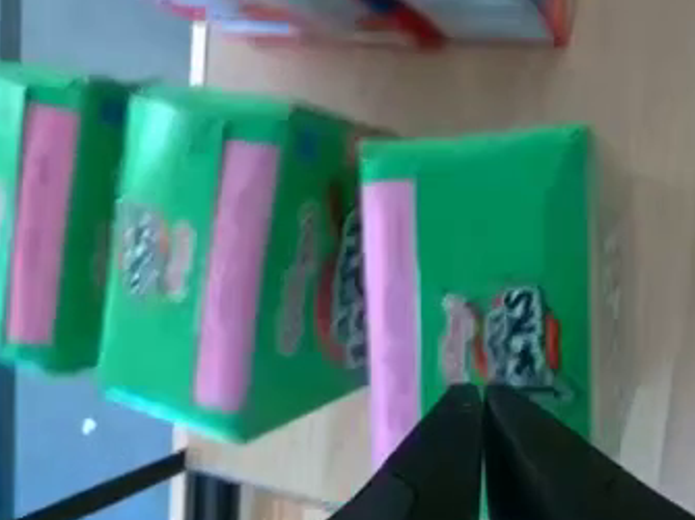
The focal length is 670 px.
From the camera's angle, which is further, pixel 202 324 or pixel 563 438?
pixel 202 324

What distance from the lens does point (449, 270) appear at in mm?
116

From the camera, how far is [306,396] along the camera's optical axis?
157 mm

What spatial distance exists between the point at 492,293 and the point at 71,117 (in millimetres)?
103

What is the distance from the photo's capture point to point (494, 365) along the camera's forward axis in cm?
11.4

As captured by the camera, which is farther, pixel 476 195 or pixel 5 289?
pixel 5 289

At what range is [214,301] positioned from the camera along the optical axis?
5.41 inches

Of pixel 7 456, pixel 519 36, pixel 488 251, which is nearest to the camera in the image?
pixel 488 251

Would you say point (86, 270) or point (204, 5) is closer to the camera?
point (86, 270)

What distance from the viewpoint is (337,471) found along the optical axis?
0.874 ft

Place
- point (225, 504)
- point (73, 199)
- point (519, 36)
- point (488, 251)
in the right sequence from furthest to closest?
1. point (225, 504)
2. point (519, 36)
3. point (73, 199)
4. point (488, 251)

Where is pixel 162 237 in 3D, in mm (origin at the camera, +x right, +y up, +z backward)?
(-37, 4, -143)

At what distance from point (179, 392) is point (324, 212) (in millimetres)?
49

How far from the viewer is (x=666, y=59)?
0.208m

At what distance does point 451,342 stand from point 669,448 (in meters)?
0.181

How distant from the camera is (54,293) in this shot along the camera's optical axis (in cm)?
16.2

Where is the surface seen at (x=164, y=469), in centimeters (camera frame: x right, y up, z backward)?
(-7.8, -9.1, -29.8)

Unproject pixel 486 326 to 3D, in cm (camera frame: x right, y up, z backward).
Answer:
(2.4, -1.2, -11.5)

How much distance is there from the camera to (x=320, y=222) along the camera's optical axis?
150 millimetres

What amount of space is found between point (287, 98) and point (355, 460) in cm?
14.6

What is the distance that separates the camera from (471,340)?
0.376ft

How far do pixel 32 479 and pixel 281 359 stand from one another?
5.849ft

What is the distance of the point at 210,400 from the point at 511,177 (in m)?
0.075
